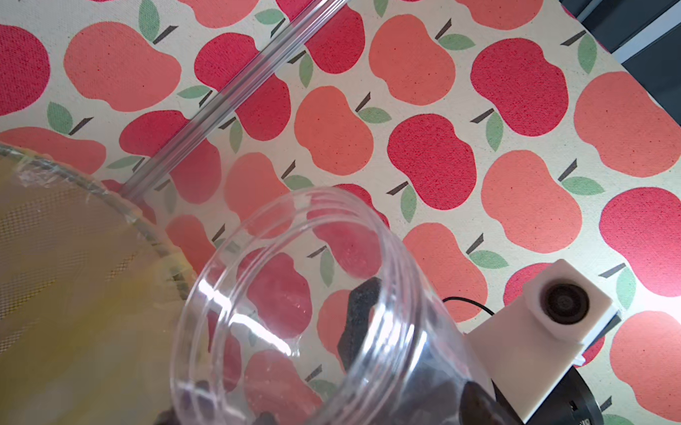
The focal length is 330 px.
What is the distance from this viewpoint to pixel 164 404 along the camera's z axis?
0.782ft

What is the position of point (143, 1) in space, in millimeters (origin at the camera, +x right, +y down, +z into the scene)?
(-279, -280, 466)

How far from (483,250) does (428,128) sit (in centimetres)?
24.2

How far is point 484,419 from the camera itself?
0.08 meters

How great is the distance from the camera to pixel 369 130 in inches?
26.70

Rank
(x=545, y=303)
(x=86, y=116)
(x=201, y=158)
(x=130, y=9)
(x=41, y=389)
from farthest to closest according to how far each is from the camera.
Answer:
(x=201, y=158)
(x=86, y=116)
(x=130, y=9)
(x=41, y=389)
(x=545, y=303)

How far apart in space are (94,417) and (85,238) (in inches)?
5.61

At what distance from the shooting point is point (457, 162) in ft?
2.11

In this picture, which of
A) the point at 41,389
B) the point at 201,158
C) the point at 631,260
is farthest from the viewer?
the point at 201,158

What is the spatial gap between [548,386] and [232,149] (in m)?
0.69

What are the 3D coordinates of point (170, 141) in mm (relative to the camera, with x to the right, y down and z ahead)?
(-371, -146, 724)

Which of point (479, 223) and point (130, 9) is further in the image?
point (479, 223)

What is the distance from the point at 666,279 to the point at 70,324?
2.787ft

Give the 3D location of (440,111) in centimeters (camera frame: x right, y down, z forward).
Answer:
(19.6, -18.5, 65.3)

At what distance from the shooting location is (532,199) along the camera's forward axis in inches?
24.27

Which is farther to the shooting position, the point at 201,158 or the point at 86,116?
the point at 201,158

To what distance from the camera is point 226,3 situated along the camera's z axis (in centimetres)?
55.8

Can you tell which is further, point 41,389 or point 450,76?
point 450,76

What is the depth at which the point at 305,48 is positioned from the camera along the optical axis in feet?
2.34

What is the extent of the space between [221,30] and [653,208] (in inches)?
31.97

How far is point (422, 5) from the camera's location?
669mm

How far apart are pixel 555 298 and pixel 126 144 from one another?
733mm

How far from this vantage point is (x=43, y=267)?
0.994 ft
